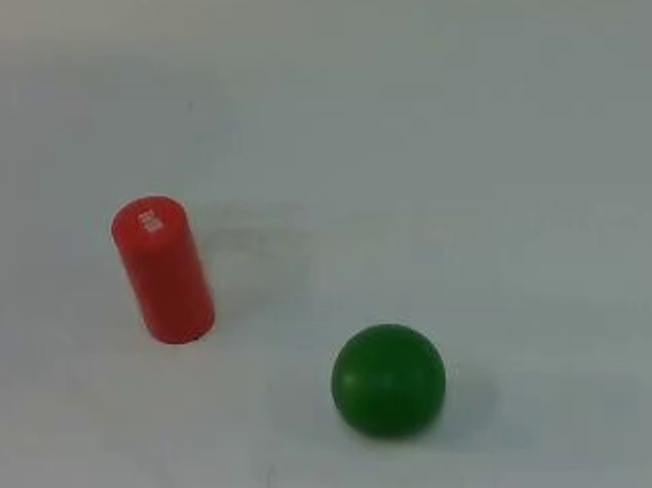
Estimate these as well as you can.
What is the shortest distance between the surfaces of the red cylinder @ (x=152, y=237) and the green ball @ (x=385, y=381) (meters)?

0.071 meters.

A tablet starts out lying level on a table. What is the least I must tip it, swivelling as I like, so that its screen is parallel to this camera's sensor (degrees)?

45°.

